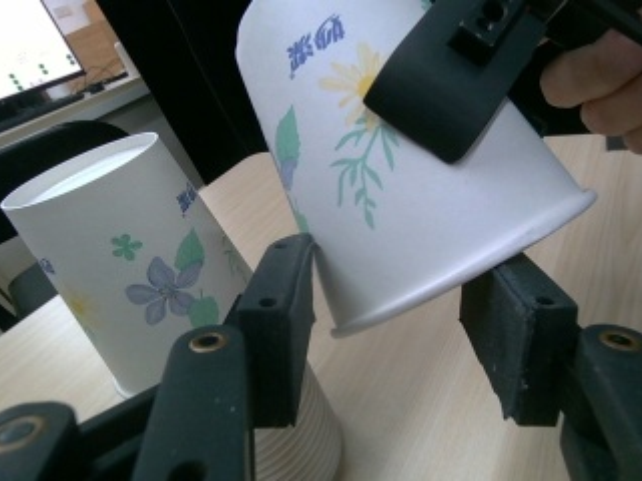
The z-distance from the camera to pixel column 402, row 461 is 216mm.
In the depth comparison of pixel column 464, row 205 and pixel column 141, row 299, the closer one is pixel column 464, row 205.
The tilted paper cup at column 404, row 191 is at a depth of 85mm.
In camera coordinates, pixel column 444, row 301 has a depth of 297mm.
